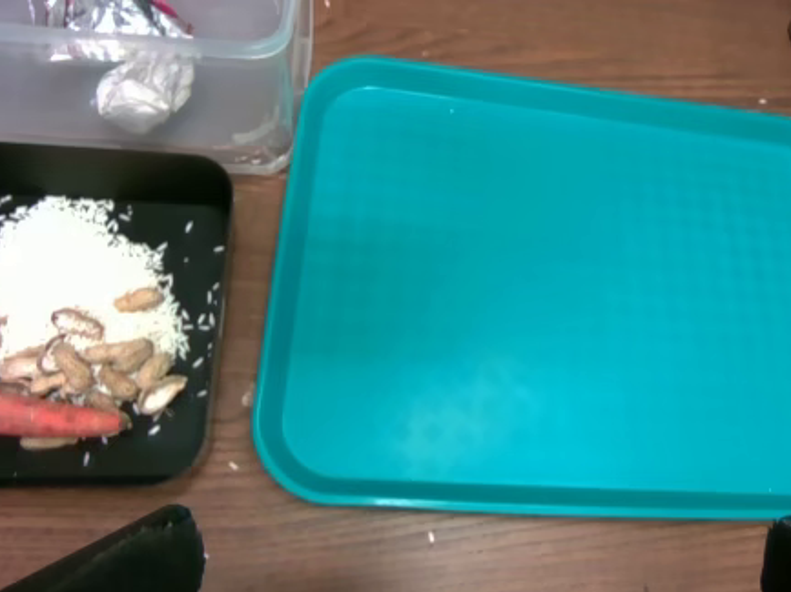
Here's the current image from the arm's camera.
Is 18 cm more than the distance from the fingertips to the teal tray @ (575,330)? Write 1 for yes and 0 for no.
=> 0
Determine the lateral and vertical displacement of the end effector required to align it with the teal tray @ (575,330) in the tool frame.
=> right: 5.9 cm, down: 9.8 cm
